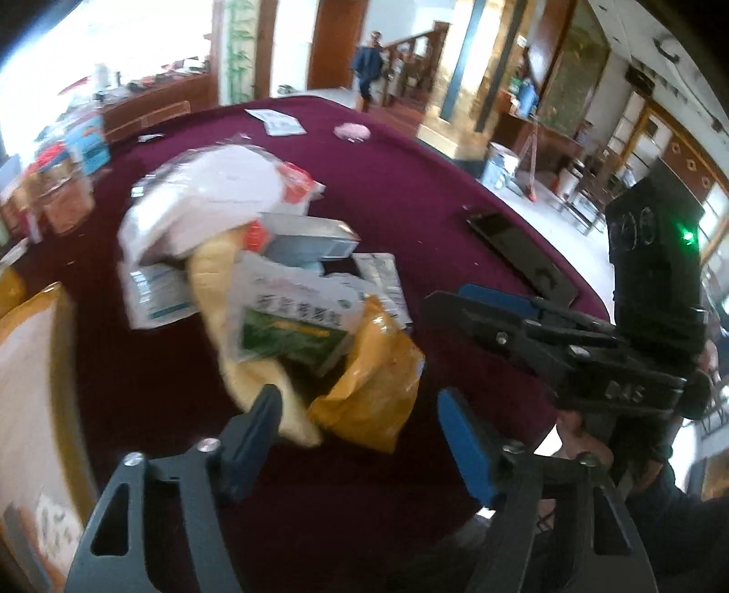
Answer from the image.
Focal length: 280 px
the spot at pixel [313, 238] distance from viewpoint: 19.4 centimetres.
the spot at pixel [315, 317] camera range: 15.2 centimetres.
closer to viewer the spot at pixel [376, 287] vs the spot at pixel [383, 384]: The spot at pixel [383, 384].
the spot at pixel [251, 226] z-depth: 17.6 centimetres.
distance camera to the spot at pixel [408, 480]: 15.1 centimetres.
depth of the spot at pixel [247, 359]: 15.2 centimetres.
distance between the spot at pixel [408, 480] and the spot at pixel [383, 384]: 6.8 centimetres.
